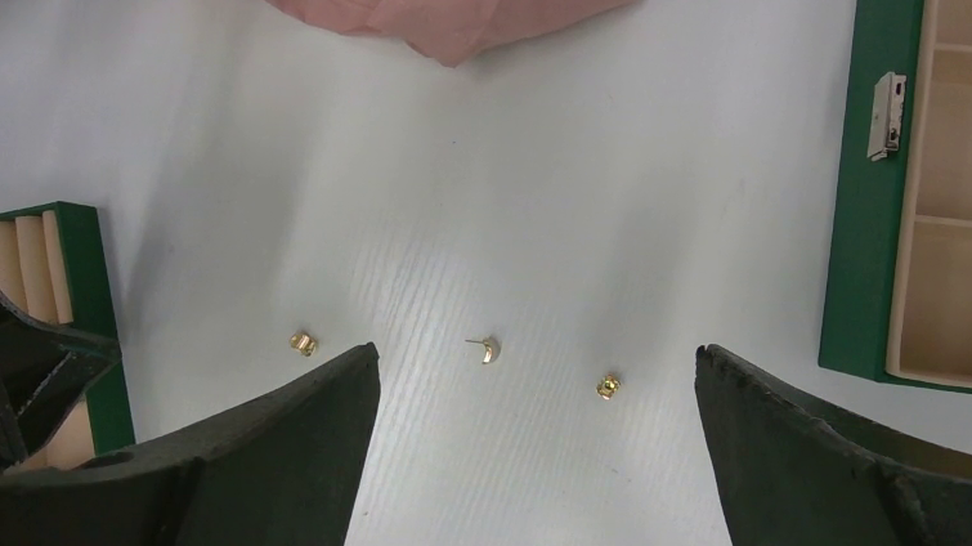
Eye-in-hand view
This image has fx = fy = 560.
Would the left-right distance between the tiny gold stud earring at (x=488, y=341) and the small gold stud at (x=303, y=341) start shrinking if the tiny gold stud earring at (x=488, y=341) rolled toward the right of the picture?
No.
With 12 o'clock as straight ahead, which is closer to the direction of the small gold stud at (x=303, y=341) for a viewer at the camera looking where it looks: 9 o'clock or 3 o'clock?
9 o'clock.
